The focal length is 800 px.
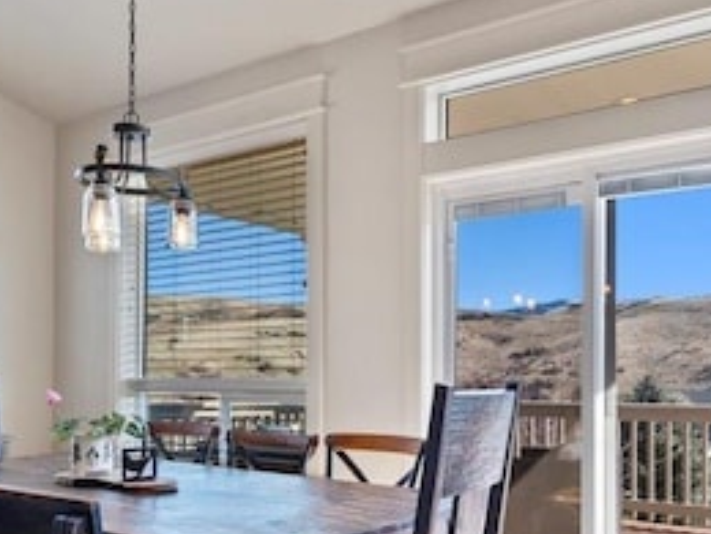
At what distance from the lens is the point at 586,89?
3.31 m

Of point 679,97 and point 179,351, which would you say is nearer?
point 679,97

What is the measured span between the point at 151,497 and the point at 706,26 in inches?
99.9

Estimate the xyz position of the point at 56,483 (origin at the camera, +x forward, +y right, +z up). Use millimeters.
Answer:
(2410, -932, -678)

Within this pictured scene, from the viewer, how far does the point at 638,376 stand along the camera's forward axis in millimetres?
3049

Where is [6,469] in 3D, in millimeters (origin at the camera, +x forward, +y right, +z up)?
(2706, -1216, -712)

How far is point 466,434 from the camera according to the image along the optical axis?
1736mm

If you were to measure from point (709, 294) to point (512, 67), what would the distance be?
48.4 inches

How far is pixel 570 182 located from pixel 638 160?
11.1 inches

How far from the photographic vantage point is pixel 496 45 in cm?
343

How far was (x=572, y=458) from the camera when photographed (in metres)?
3.16

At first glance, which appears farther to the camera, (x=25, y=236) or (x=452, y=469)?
(x=25, y=236)

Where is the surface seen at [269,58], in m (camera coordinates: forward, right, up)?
(4.22, -0.44, 1.03)

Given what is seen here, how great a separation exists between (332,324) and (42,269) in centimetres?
230

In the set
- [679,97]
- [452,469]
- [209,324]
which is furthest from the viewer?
[209,324]

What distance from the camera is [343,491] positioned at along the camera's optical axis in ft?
7.73

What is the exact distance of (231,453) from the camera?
14.0ft

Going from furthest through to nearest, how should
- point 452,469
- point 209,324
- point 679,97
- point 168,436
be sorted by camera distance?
point 209,324 > point 168,436 > point 679,97 > point 452,469

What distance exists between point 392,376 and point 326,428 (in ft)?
1.49

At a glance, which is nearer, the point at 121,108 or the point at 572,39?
the point at 572,39

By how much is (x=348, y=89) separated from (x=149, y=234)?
65.0 inches

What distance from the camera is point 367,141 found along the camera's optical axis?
379 centimetres

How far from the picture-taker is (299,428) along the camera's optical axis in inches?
157
